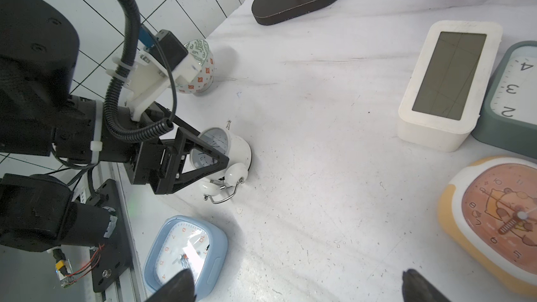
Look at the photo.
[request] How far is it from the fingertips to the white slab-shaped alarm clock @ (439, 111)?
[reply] 0.220 m
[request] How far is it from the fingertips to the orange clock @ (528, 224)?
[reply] 0.205 m
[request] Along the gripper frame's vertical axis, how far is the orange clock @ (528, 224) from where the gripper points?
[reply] down 0.036 m
